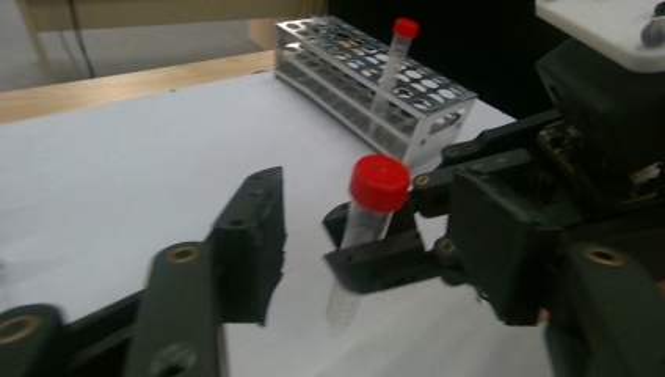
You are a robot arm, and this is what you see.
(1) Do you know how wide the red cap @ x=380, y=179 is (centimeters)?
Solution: 2.0 centimeters.
